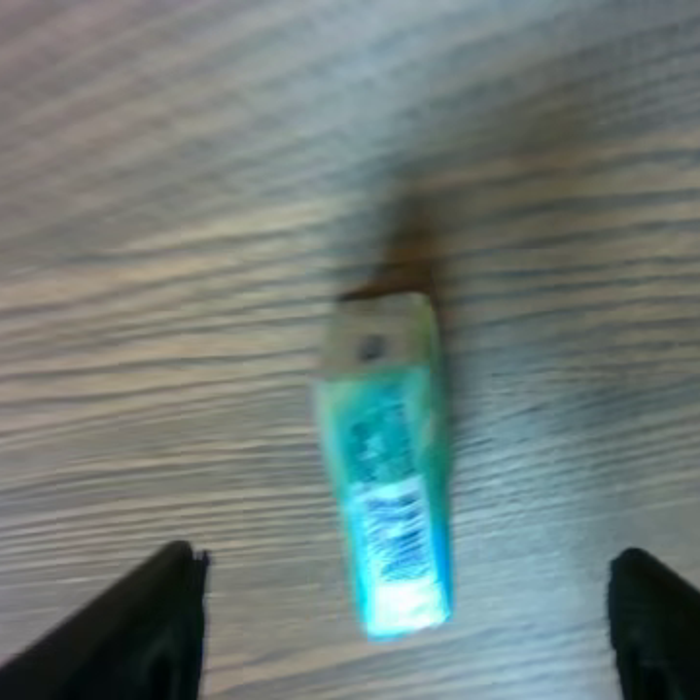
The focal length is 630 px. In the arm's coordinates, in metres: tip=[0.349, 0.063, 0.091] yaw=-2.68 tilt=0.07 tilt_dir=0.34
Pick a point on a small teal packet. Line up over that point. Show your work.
Small teal packet: pixel (380, 397)
Going straight down, the gripper lands at: (440, 409)
Gap right in the image: about -0.013 m
Gap up in the image: about 0.006 m
Image right, in the arm's axes = (cos(yaw), sin(yaw)) = (cos(-2.68), sin(-2.68)) = (-0.895, -0.445)
Image up, in the arm's axes = (-sin(yaw), cos(yaw)) = (0.445, -0.895)
Move = gap right * image right + gap up * image up = -0.013 * (-0.895, -0.445) + 0.006 * (0.445, -0.895) = (0.014, 0.000) m
Goal = tip + move = (0.349, 0.063) + (0.014, 0.000) = (0.363, 0.063) m
Distance to move = sqrt(0.014^2 + 0.000^2) = 0.014 m
Lined up to begin with (within 0.02 m)? 0.014 < 0.02, so yes
